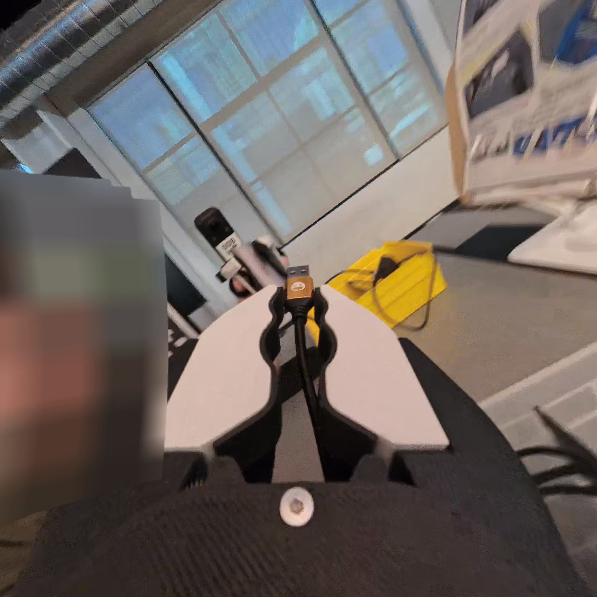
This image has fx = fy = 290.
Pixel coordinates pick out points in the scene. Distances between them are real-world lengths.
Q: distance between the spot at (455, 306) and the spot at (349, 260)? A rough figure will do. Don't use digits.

one hundred eight inches

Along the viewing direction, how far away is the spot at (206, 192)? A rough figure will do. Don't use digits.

one hundred sixteen inches

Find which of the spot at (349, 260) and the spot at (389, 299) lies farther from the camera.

the spot at (349, 260)

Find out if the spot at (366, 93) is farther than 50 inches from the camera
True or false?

true

